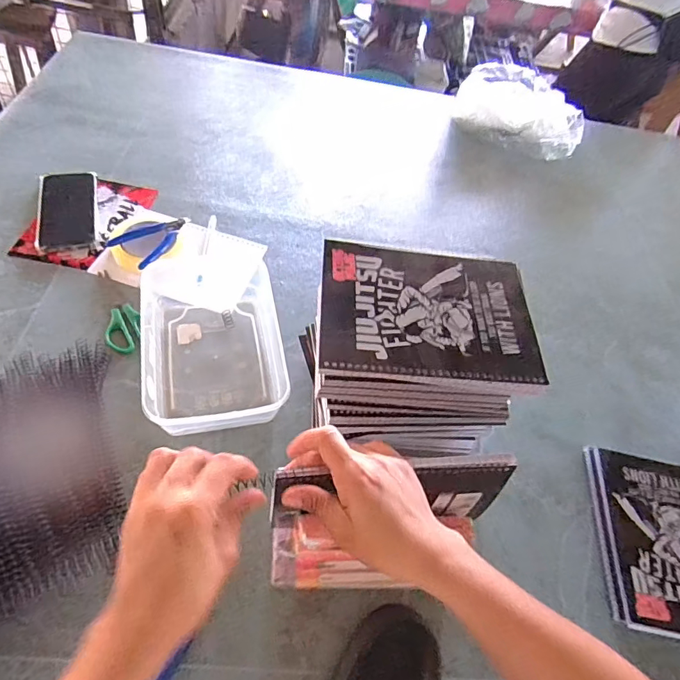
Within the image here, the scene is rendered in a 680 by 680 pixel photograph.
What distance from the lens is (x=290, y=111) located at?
3.391 feet

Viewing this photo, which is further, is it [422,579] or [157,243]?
[157,243]

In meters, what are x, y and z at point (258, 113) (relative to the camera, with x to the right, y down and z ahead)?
(-0.176, -0.490, 0.996)

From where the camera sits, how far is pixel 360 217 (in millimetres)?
823

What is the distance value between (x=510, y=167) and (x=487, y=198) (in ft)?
0.60

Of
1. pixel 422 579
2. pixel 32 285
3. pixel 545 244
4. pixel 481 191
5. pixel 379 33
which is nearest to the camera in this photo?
pixel 422 579

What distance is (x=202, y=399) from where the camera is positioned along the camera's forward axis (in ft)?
1.84

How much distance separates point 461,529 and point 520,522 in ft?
0.53

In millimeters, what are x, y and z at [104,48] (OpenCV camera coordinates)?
(-526, -651, 1031)

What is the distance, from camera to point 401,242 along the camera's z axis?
79.3cm

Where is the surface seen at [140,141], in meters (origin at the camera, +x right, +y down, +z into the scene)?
(-0.374, -0.373, 0.866)

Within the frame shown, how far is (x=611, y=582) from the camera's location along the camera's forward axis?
507mm

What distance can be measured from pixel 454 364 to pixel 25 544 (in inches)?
15.94

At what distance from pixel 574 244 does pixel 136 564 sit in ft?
2.72

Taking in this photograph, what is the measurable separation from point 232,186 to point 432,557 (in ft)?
2.34

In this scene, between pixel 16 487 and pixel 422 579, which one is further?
pixel 16 487

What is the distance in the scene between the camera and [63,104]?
0.90m

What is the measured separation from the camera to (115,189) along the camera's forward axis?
30.20 inches

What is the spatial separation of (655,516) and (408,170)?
0.73 metres

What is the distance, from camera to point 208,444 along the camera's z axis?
0.54 m

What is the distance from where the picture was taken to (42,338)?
58.4 cm

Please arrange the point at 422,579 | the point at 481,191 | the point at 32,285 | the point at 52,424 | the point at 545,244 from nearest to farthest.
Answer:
the point at 422,579 < the point at 52,424 < the point at 32,285 < the point at 545,244 < the point at 481,191
